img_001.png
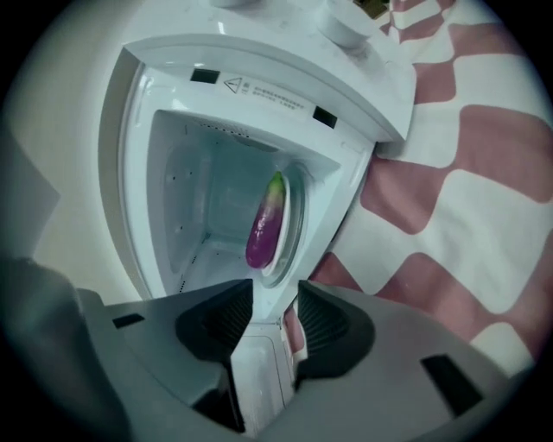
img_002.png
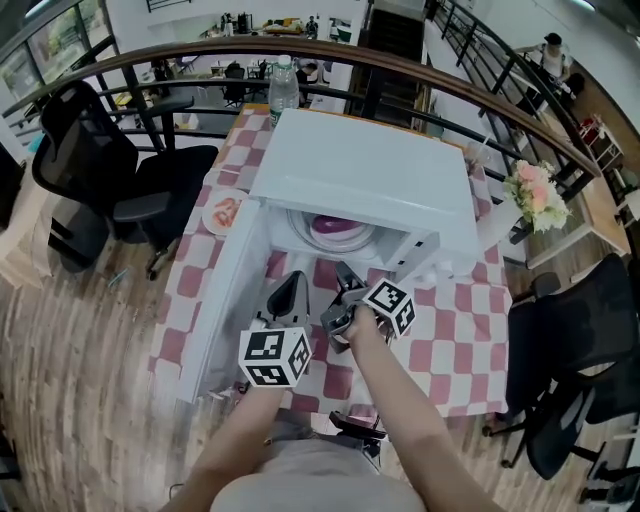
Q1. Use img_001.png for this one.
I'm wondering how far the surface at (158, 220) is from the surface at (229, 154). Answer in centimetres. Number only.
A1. 25.8

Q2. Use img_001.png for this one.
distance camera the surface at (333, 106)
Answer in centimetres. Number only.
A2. 8.3

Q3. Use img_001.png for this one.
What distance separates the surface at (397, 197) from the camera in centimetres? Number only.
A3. 9.9

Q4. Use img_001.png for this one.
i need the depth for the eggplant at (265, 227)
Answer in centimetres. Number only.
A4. 20.0

